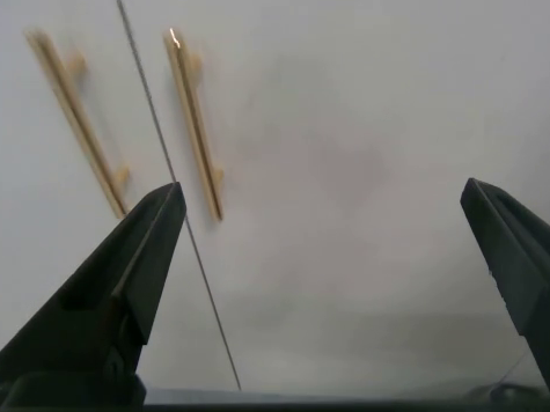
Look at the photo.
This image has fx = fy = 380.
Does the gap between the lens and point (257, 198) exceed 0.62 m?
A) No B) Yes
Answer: A) No
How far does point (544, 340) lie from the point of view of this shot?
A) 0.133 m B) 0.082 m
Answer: B) 0.082 m
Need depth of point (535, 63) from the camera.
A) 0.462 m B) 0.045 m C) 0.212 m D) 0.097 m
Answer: C) 0.212 m
